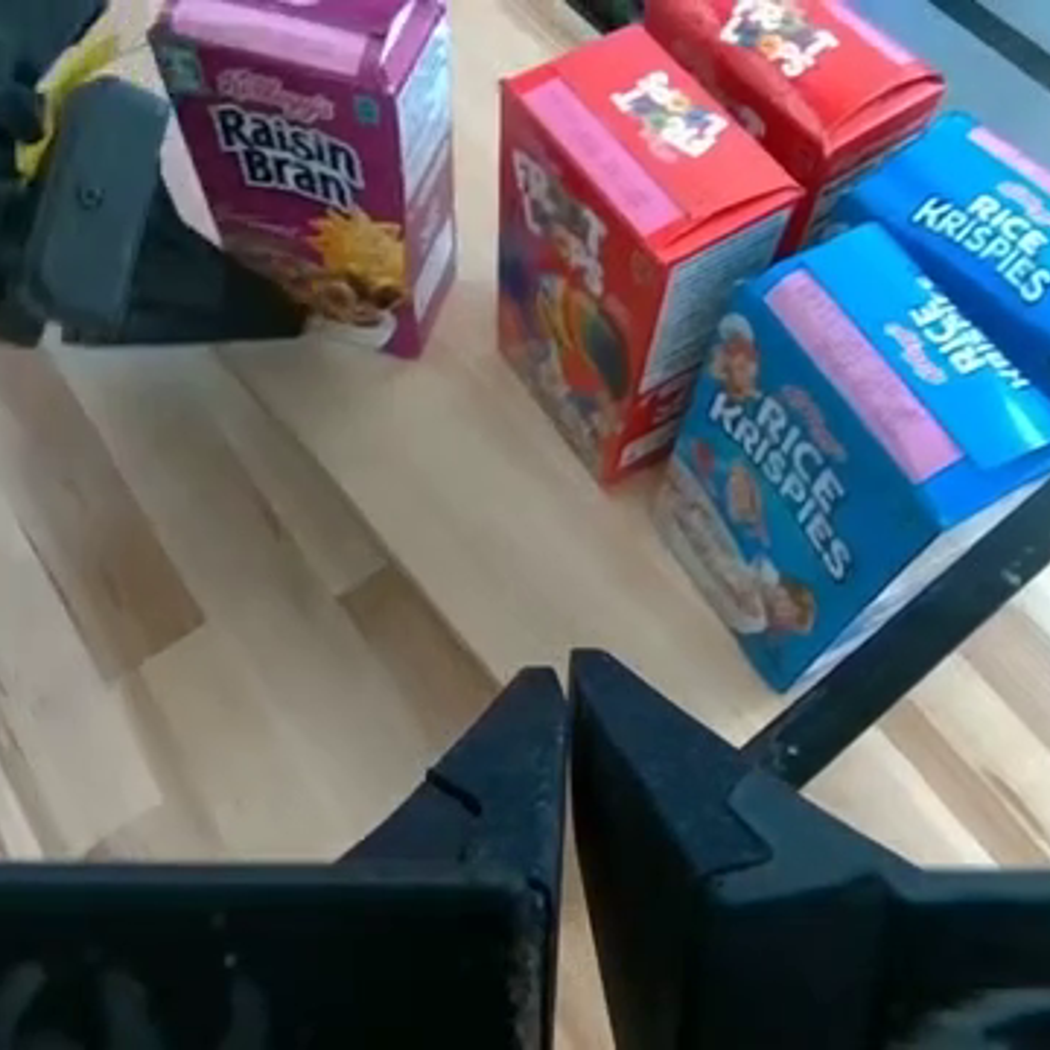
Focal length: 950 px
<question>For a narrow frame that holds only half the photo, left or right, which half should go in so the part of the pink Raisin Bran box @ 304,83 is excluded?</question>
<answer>right</answer>
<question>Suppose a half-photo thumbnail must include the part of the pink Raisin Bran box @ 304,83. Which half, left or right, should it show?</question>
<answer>left</answer>
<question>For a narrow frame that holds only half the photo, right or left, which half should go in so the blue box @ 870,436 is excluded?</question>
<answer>left</answer>
